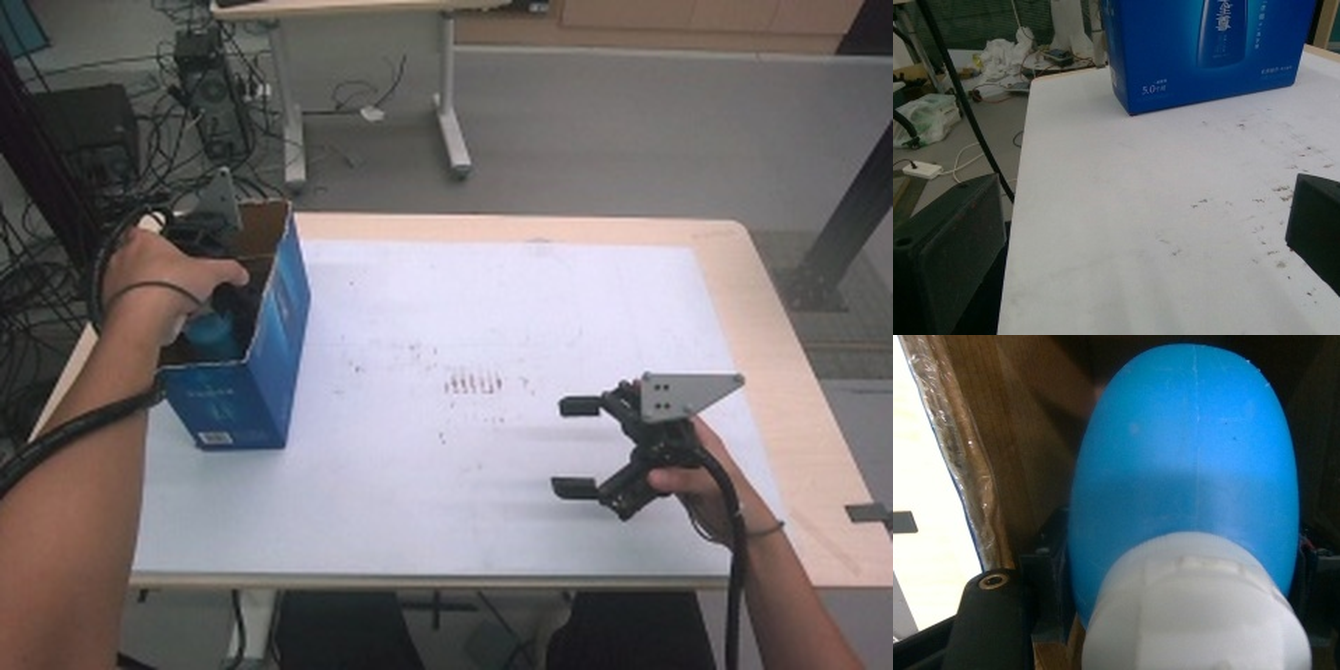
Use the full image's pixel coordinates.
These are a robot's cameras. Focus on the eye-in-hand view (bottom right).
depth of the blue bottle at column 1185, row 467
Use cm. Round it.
6
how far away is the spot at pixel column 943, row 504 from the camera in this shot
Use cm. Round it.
27
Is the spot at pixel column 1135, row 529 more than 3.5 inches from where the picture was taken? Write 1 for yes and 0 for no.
0
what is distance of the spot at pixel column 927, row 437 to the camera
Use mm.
250
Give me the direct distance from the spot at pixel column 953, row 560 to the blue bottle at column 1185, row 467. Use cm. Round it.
28
